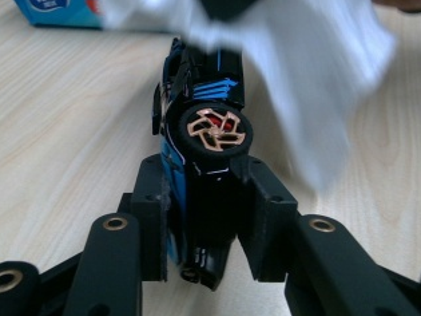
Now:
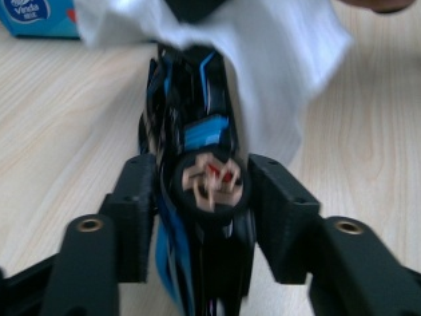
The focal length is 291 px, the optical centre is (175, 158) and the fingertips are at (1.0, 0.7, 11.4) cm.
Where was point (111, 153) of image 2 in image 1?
[129, 134]
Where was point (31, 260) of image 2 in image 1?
[51, 232]
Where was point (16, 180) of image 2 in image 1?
[36, 157]
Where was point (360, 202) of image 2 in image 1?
[377, 186]
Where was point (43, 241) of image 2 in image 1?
[63, 215]
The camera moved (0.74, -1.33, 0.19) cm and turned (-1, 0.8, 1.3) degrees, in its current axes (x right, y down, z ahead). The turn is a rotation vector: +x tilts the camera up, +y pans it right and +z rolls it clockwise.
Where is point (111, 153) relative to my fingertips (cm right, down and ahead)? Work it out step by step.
In image 1: (129, 134)
Lens distortion: small
Corrected for the turn = (129, 134) rotated by (1, -0.8, -1.3) degrees = (124, 130)
Disparity in y = 130 − 153 = -23 px
Pixels from centre = 130 − 158 = -28 px
Depth = (focal length × move down − pixels from centre × move ahead) ÷ disparity = (291 × (-1.33) − (-28) × 0.19) ÷ (-23) = (-387.03 − (-5.32)) ÷ (-23) = -381.71 ÷ (-23) = 16.6 cm
Right of the camera = (x − centre x) × depth ÷ focal length = (111 − 175) × 16.6 ÷ 291 = -3.7 cm
Down from the camera = (y − centre y) × depth ÷ focal length = (153 − 158) × 16.6 ÷ 291 = -0.3 cm
Offset = (right, down, depth) − fingertips = (-3.7, -0.3, 16.6) − (1.0, 0.7, 11.4) = (-4.7, -1.0, 5.2) cm
Between the fingers? no
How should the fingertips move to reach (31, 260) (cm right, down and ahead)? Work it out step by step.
In image 1: (51, 232)
Lens distortion: small
Corrected for the turn = (51, 232) rotated by (1, -0.8, -1.3) degrees = (48, 230)
Disparity in y = 230 − 260 = -30 px
Pixels from centre = 230 − 158 = 72 px
Depth = (focal length × move down − pixels from centre × move ahead) ÷ disparity = (291 × (-1.33) − 72 × 0.19) ÷ (-30) = (-387.03 − 13.68) ÷ (-30) = -400.71 ÷ (-30) = 13.4 cm
Right of the camera = (x − centre x) × depth ÷ focal length = (31 − 175) × 13.4 ÷ 291 = -6.6 cm
Down from the camera = (y − centre y) × depth ÷ focal length = (260 − 158) × 13.4 ÷ 291 = 4.7 cm
Offset = (right, down, depth) − fingertips = (-6.6, 4.7, 13.4) − (1.0, 0.7, 11.4) = (-7.6, 4.0, 2.0) cm
Between the fingers? no
